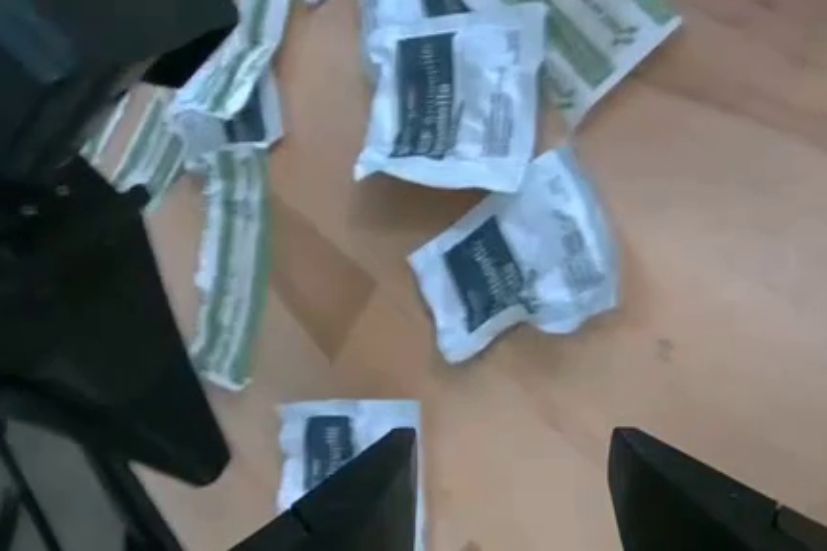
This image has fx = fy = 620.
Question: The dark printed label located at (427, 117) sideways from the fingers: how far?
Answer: Taken left-right from the claw, the dark printed label located at (427, 117) is located 21 millimeters to the left.

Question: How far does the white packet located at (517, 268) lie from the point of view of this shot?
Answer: The distance between the lens and the white packet located at (517, 268) is 160 millimeters.

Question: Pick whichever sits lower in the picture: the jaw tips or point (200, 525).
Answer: Point (200, 525) is lower in the picture.

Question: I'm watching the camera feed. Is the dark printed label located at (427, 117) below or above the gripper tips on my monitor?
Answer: In the frame, the dark printed label located at (427, 117) is above the gripper tips.

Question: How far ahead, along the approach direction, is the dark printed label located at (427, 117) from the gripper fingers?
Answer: Looking down the gripper's axis, the fingertips are behind the dark printed label located at (427, 117) by 95 millimeters.

